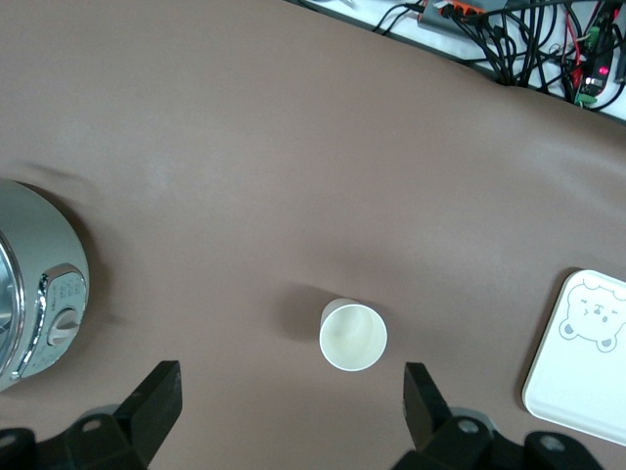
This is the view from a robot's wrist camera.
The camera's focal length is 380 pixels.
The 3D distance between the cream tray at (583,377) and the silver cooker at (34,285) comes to 701 millimeters.
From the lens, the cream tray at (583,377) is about 544 millimeters away.
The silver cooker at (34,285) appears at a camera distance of 363 millimeters.
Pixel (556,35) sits 518 millimeters from the camera.
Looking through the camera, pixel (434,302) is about 521 millimeters away.
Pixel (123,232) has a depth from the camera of 482 millimeters.
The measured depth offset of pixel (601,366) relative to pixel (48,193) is 73 millimeters.
